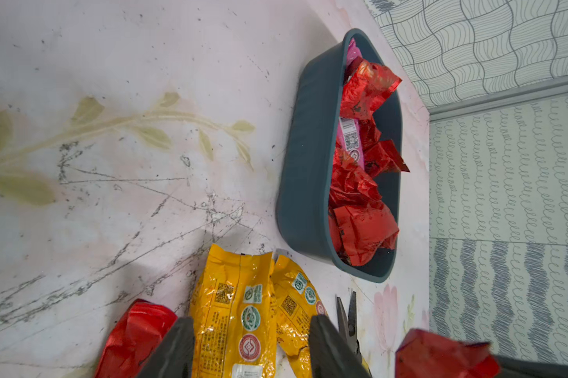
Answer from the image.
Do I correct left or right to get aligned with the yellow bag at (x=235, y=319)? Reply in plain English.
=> My answer: left.
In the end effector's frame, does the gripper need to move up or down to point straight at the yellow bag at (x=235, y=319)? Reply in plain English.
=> It's down.
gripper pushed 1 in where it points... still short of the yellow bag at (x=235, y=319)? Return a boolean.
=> true
